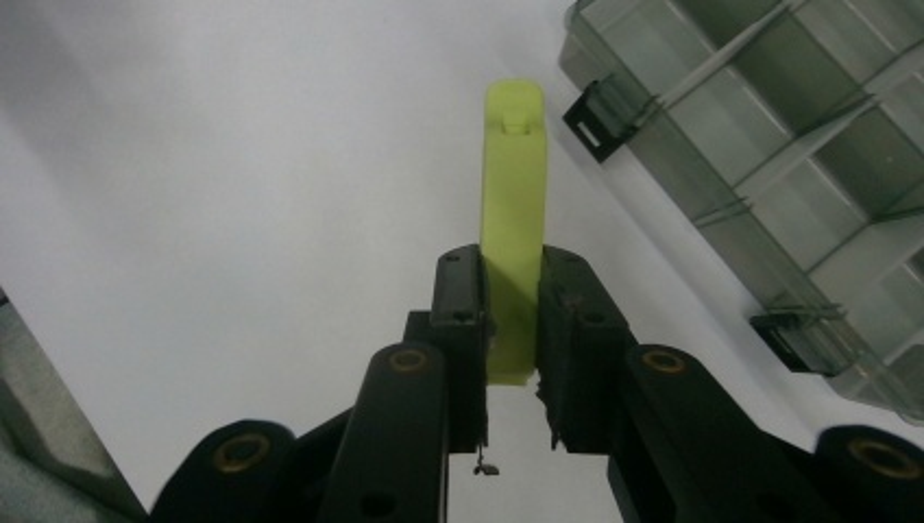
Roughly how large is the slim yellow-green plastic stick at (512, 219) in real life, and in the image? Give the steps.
Physical size ~ 5.6 cm
Opposite edges: (506, 382), (518, 81)
Size in pixels = sqrt((518 - 506)**2 + (382 - 81)**2) = 301 px
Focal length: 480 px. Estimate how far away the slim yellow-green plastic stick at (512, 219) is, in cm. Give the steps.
Depth = focal length * physical size / size in pixels = 480 * 5.6 / 301 = 8.9 cm
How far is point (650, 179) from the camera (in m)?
0.21
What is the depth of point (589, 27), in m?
0.18
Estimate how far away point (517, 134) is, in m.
0.08
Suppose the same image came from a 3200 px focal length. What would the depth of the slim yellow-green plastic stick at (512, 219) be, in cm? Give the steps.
Depth = focal length * physical size / size in pixels = 3200 * 5.6 / 301 = 59.5 cm
